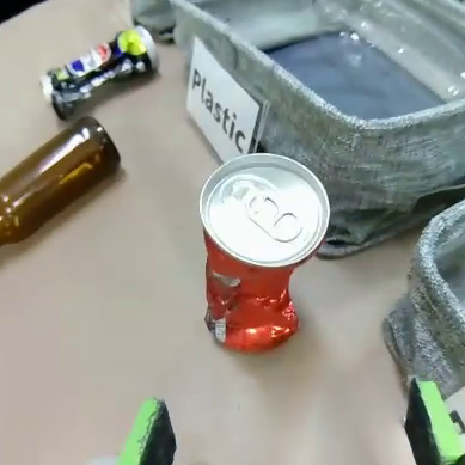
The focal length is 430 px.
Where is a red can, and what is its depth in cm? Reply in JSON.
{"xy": [259, 262], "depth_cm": 16.0}
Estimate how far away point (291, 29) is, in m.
0.40
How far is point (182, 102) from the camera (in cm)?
39.4
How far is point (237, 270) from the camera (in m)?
0.17
